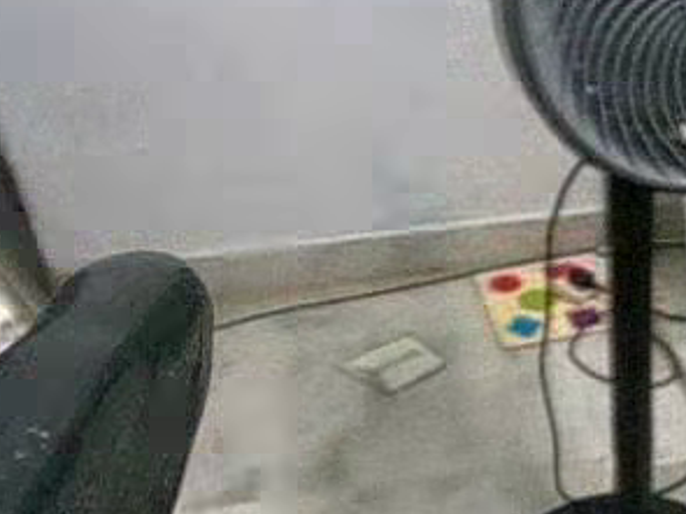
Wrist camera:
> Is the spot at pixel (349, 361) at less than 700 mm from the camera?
Nope.
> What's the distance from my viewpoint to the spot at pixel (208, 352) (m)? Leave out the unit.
0.106
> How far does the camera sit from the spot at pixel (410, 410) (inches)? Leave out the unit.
48.7
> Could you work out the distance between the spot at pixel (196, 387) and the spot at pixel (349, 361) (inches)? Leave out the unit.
49.1
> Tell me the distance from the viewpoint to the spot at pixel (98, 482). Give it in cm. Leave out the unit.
7.2
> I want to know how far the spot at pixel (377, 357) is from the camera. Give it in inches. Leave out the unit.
52.8
